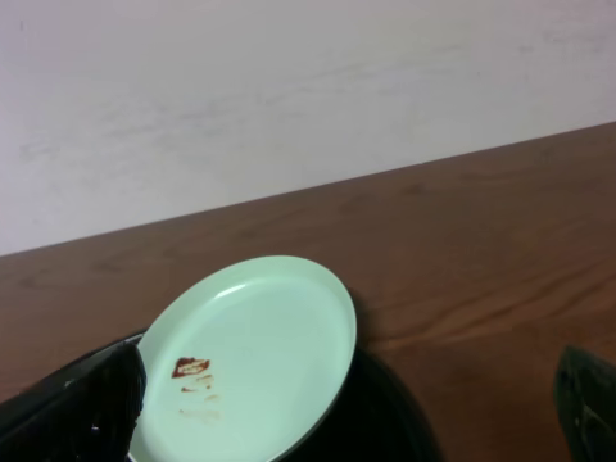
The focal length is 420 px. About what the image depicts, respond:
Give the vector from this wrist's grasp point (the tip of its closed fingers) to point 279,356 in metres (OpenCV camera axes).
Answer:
(-0.029, 0.057, 0.215)

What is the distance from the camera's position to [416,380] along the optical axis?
0.289 metres

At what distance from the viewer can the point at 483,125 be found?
22.27 inches

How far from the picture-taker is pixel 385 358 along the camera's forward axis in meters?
0.313

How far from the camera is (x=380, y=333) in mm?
336

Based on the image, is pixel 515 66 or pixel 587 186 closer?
pixel 587 186

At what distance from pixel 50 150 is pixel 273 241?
0.346 metres

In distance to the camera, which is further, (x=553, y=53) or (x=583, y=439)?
(x=553, y=53)

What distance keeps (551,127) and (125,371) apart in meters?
0.640

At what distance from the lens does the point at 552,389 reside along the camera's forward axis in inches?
9.99

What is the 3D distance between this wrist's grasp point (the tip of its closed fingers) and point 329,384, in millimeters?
183

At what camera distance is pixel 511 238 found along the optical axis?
39.9cm

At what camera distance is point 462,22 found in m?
0.504

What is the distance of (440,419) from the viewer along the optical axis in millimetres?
259

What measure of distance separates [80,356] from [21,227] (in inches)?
13.72

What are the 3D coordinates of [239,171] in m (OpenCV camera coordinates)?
(-0.097, -0.085, 0.605)

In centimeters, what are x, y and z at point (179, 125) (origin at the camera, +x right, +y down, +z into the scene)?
(-17.2, -14.2, 57.4)

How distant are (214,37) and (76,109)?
8.26 inches

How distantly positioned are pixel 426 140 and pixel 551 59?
192mm

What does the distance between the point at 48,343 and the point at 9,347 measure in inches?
1.90

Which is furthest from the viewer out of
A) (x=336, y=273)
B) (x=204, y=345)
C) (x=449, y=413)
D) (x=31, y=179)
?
(x=31, y=179)

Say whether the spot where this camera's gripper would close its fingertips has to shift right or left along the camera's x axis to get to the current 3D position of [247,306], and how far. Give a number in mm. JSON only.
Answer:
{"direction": "left", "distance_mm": 58}

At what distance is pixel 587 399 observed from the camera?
0.079m

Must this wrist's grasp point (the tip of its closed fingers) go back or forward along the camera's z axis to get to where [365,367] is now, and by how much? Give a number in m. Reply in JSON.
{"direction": "forward", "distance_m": 0.209}

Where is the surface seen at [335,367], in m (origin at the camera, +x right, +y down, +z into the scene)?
(0.018, 0.090, 0.273)

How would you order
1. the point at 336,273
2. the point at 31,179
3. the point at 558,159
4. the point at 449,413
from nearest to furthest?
the point at 449,413 < the point at 336,273 < the point at 558,159 < the point at 31,179

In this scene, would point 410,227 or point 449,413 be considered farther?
point 410,227
